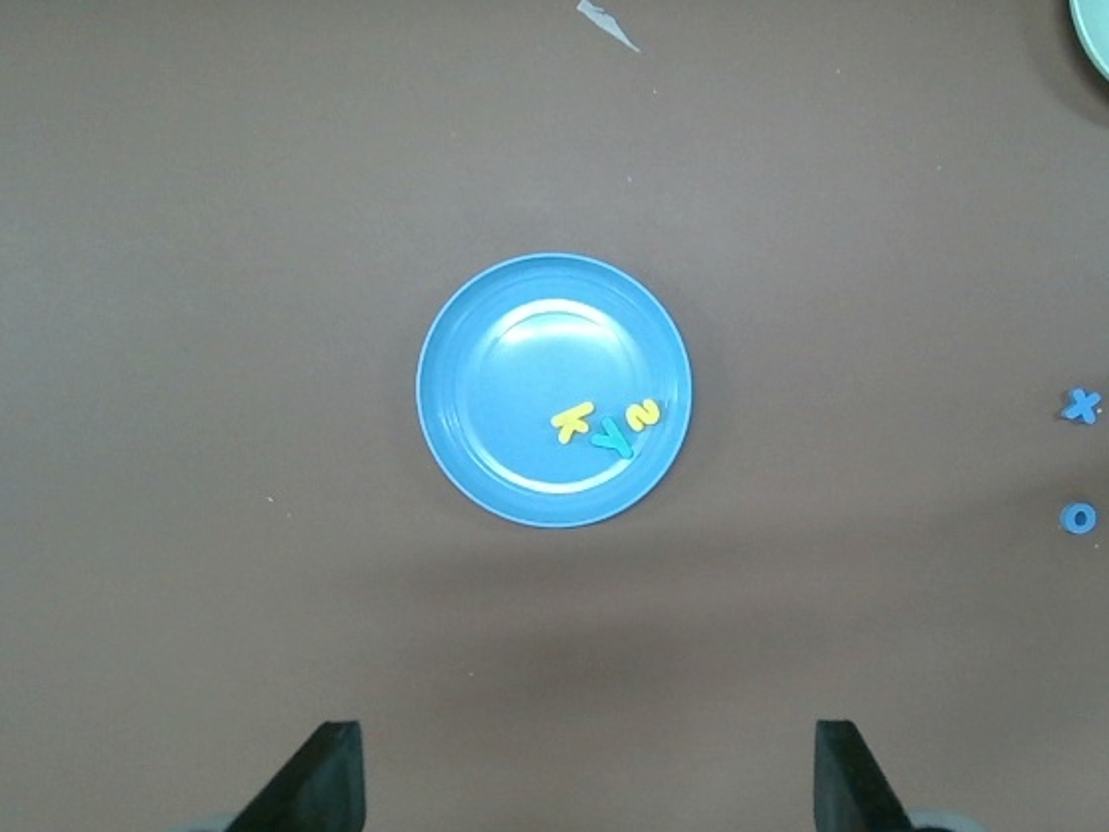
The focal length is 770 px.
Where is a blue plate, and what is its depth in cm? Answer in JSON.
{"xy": [551, 365], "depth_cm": 57.0}
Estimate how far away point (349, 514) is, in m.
0.581
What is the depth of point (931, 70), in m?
0.565
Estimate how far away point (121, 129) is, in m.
0.546
